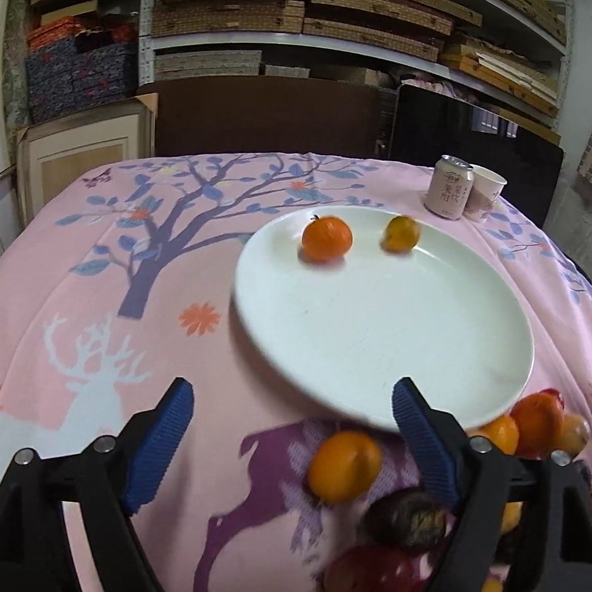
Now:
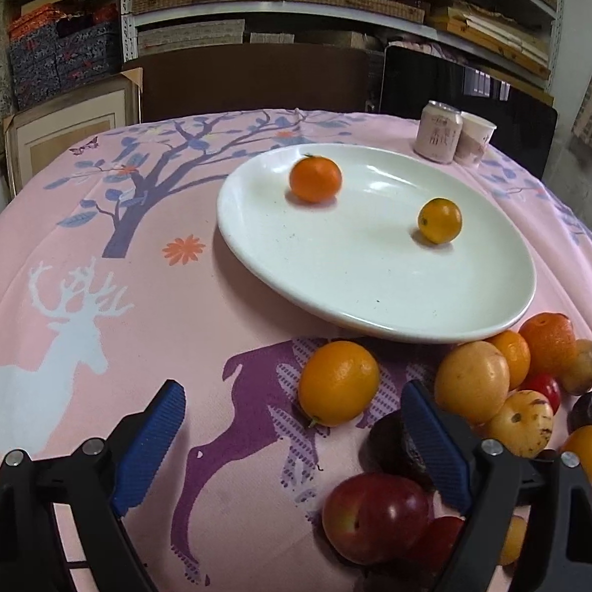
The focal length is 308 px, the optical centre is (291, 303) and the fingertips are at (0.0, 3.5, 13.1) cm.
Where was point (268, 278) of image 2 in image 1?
[280, 363]
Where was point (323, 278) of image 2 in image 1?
[334, 360]
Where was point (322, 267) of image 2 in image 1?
[332, 348]
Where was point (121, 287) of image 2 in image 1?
[138, 353]
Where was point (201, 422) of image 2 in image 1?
[220, 493]
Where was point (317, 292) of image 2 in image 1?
[327, 376]
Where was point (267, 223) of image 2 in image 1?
[281, 298]
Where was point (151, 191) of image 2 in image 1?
[165, 245]
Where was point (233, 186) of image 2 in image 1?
[247, 254]
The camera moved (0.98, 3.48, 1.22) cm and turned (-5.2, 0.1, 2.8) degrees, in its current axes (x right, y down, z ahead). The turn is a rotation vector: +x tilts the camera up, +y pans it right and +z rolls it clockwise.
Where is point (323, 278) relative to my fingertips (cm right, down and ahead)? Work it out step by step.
Same point in image 1: (334, 360)
Lens distortion: small
Without the rotation = (334, 360) rotated by (5.2, -0.1, -2.8) degrees = (335, 329)
Disparity in y = 329 - 278 = 51 px
Pixels from centre = 329 - 303 = 26 px
Depth = (focal length * move down - pixels from centre * move ahead) / disparity = (308 * 3.48 - 26 * 1.22) / 51 = (1071.84 - 31.72) / 51 = 1040.12 / 51 = 20.4 cm
Right of the camera = (x - centre x) * depth / focal length = (323 - 291) * 20.4 / 308 = 2.1 cm
Down from the camera = (y - centre y) * depth / focal length = (278 - 303) * 20.4 / 308 = -1.7 cm
From the fingertips = (right, down, depth) - fingertips = (2.1, -1.7, 20.4) - (0.0, 3.5, 13.1) = (2.1, -5.2, 7.3) cm
Is that point where the fingertips would close? no
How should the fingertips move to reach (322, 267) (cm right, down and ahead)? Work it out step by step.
Same point in image 1: (332, 348)
Lens distortion: small
Without the rotation = (332, 348) rotated by (5.2, -0.1, -2.8) degrees = (333, 318)
Disparity in y = 318 - 267 = 51 px
Pixels from centre = 318 - 303 = 15 px
Depth = (focal length * move down - pixels from centre * move ahead) / disparity = (308 * 3.48 - 15 * 1.22) / 51 = (1071.84 - 18.3) / 51 = 1053.54 / 51 = 20.7 cm
Right of the camera = (x - centre x) * depth / focal length = (322 - 291) * 20.7 / 308 = 2.1 cm
Down from the camera = (y - centre y) * depth / focal length = (267 - 303) * 20.7 / 308 = -2.4 cm
From the fingertips = (right, down, depth) - fingertips = (2.1, -2.4, 20.7) - (0.0, 3.5, 13.1) = (2.1, -5.9, 7.6) cm
Is that point where the fingertips would close? no
